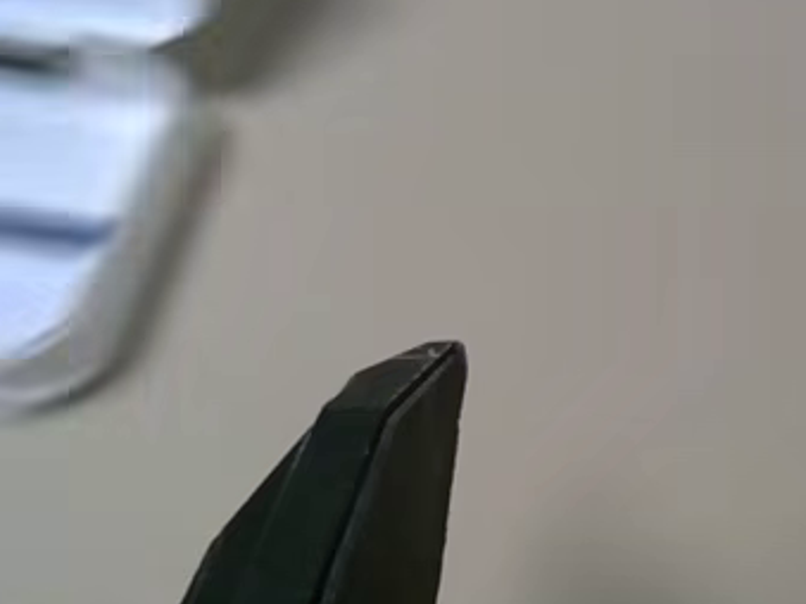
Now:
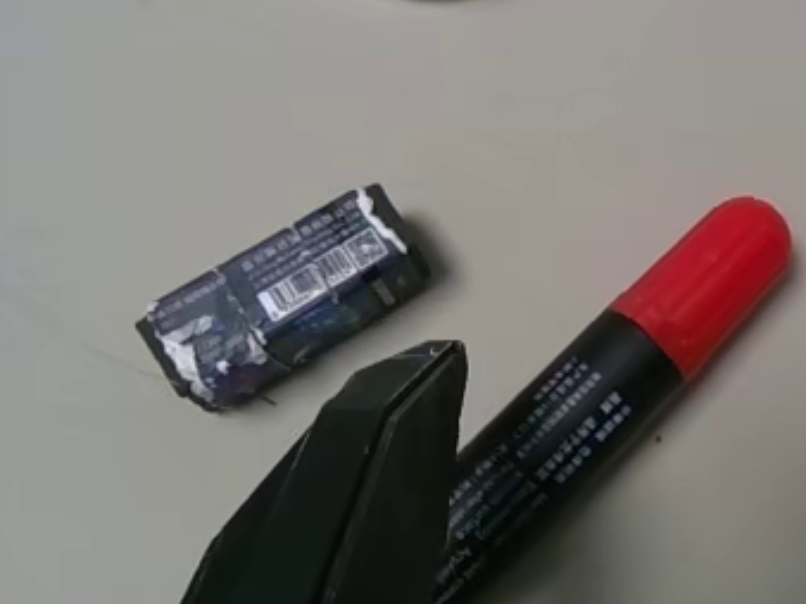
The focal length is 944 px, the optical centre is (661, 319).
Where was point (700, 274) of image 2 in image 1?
out of view
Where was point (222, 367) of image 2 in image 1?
out of view
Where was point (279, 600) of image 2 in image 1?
on the gripper
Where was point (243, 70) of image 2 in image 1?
out of view
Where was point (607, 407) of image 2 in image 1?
out of view
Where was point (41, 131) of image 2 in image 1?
out of view
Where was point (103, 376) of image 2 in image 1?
out of view
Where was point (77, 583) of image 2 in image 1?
out of view
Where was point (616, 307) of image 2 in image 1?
out of view
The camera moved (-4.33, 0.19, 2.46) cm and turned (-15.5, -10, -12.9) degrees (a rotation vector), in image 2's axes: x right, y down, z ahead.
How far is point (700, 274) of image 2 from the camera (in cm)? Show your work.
Match in image 1: out of view, so can't triangulate
Depth by eye ~ 15.2 cm
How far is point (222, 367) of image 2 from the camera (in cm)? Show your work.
Match in image 1: out of view, so can't triangulate
Depth by eye ~ 14.2 cm
